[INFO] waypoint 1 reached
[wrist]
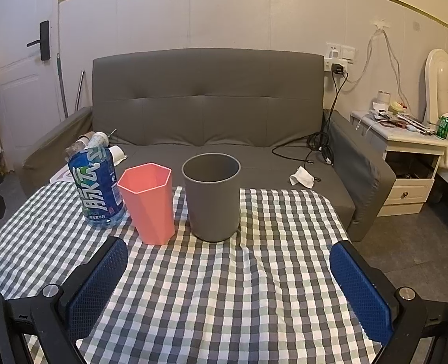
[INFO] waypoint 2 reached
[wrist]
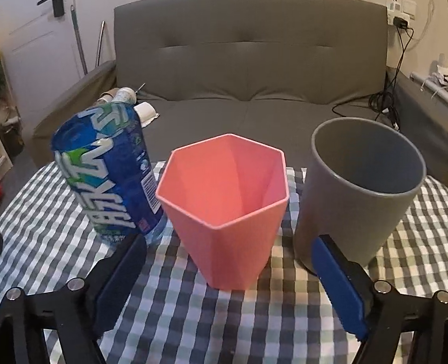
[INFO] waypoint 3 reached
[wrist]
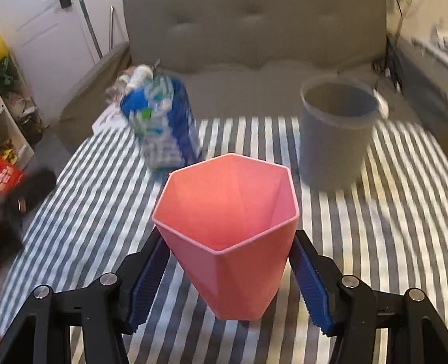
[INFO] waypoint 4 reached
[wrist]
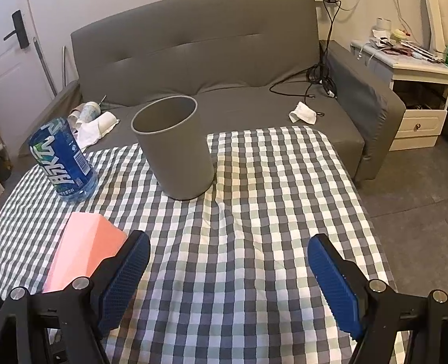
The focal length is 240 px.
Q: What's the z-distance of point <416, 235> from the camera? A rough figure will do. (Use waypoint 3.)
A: It's roughly 18cm from the lens.
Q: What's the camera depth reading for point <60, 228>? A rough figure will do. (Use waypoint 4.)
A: About 27cm.
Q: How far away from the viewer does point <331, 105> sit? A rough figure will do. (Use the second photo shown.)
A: The depth is 83cm.
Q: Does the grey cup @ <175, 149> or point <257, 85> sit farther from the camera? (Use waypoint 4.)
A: It would be point <257, 85>.
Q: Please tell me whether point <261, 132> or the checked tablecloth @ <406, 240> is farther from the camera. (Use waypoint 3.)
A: Point <261, 132> sits farther back.
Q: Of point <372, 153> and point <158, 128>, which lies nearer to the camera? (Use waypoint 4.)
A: Closer: point <158, 128>
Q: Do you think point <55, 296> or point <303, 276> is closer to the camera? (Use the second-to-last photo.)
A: It's point <55, 296>.
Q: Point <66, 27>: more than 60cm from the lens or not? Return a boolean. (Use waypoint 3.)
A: true
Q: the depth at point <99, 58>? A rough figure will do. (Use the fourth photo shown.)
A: Its depth is about 93cm.
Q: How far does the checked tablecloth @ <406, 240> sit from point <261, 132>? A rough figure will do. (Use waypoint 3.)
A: Best guess: 22cm.
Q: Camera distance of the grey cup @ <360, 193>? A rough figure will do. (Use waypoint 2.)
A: Roughly 10cm from the viewpoint.
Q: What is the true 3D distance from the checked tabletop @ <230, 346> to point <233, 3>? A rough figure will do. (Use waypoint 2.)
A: It comes to 97cm.
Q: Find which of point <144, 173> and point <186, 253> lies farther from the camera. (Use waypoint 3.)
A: Point <144, 173>, I'd say.
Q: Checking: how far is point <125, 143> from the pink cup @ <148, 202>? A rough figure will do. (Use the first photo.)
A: About 98cm apart.
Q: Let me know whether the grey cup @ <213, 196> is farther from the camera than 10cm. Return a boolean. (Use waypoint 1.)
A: true
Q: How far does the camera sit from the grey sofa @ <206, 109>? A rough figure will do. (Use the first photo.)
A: Roughly 107cm.
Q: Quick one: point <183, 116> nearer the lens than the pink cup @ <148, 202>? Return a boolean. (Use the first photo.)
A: false
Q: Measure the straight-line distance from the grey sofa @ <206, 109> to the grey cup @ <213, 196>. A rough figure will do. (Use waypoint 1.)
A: ~87cm
